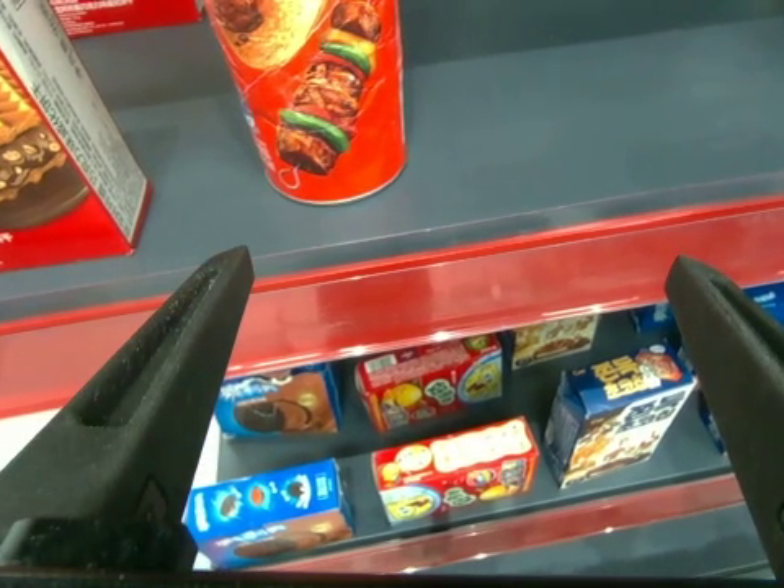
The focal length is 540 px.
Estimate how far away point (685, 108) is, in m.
0.27
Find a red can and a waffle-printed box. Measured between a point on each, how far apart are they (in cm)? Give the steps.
Red can: at (312, 49), depth ≈ 18.6 cm
Waffle-printed box: at (22, 185), depth ≈ 19.1 cm
Gap in the image plane ≈ 11.6 cm
Depth gap = 19.1 - 18.6 = 0.5 cm
Straight-line distance = sqrt(gap in the image plane^2 + depth gap^2) = sqrt(11.6^2 + 0.5^2) = 11.6 cm
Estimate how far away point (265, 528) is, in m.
0.47
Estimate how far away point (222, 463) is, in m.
0.58
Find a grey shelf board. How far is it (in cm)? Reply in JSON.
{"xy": [603, 108], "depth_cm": 26.9}
